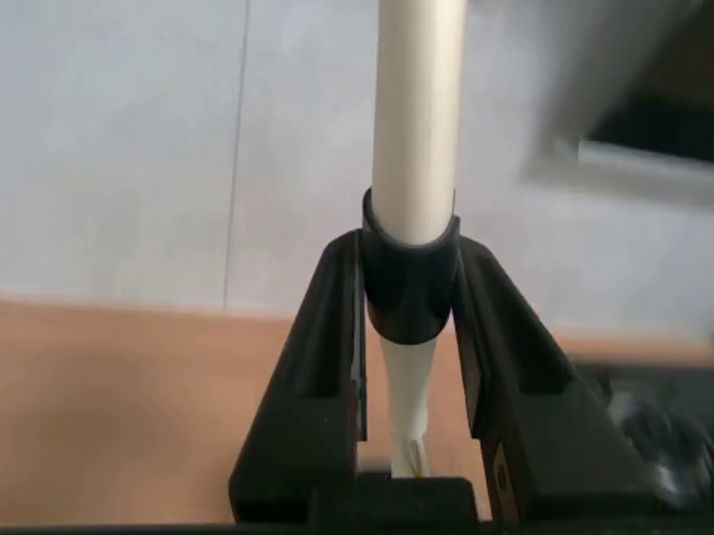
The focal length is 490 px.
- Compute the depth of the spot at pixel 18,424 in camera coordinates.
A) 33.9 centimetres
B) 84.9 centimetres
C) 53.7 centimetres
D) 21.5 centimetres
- C) 53.7 centimetres
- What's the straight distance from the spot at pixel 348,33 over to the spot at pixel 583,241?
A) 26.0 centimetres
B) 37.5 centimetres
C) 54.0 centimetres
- C) 54.0 centimetres
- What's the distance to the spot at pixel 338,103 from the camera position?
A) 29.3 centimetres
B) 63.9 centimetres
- B) 63.9 centimetres
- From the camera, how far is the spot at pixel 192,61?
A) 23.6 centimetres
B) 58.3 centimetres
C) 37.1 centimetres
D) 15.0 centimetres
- B) 58.3 centimetres
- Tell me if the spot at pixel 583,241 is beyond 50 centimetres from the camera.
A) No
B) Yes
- B) Yes
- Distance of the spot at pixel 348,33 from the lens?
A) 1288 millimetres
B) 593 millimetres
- B) 593 millimetres
